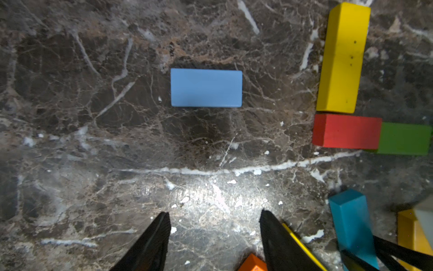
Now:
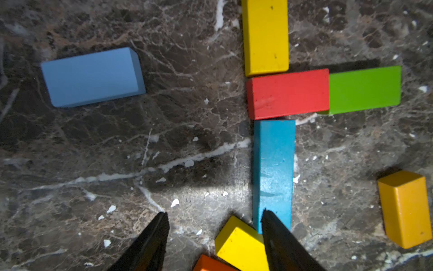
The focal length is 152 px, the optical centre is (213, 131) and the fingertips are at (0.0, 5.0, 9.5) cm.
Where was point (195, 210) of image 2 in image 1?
[253, 213]
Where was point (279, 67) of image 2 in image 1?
[347, 109]
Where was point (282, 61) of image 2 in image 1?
[350, 105]
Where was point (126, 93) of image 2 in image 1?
[229, 106]
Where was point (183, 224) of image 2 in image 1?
[241, 224]
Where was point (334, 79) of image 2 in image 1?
[383, 127]
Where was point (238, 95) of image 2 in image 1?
[307, 123]
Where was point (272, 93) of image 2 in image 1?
[339, 128]
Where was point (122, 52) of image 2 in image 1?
[235, 74]
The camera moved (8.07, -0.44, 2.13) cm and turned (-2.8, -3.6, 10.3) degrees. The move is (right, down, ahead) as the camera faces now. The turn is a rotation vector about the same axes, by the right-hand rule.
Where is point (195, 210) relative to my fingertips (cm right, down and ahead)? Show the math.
In image 1: (253, 213)
Lens distortion: small
Without the rotation = (253, 213) rotated by (2.8, 3.6, -10.3) degrees = (276, 196)
Shift in x = 276 − 195 = 81 px
Pixels from centre = 276 − 213 = 63 px
Depth = (focal length × move right − pixels from centre × move ahead) / shift = (152 × 8.07 − 63 × 2.13) / 81 = (1226.64 − 134.19) / 81 = 1092.45 / 81 = 13.5 cm
Right of the camera ≈ -1.6 cm
Down from the camera ≈ 6.6 cm
From the fingertips = (right, down, depth) − fingertips = (-1.6, 6.6, 13.5) − (0.0, 5.0, 9.5) = (-1.6, 1.6, 4.0) cm
Would the fingertips close on that exact spot? no
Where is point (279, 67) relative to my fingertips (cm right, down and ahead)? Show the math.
In image 1: (347, 109)
Lens distortion: small
Without the rotation = (347, 109) rotated by (2.8, 3.6, -10.3) degrees = (359, 73)
Shift in x = 359 − 279 = 80 px
Pixels from centre = 359 − 213 = 146 px
Depth = (focal length × move right − pixels from centre × move ahead) / shift = (152 × 8.07 − 146 × 2.13) / 80 = (1226.64 − 310.98) / 80 = 915.66 / 80 = 11.4 cm
Right of the camera ≈ 5.0 cm
Down from the camera ≈ -4.6 cm
From the fingertips = (right, down, depth) − fingertips = (5.0, -4.6, 11.4) − (0.0, 5.0, 9.5) = (5.0, -9.6, 1.9) cm
Would the fingertips close on that exact spot? no
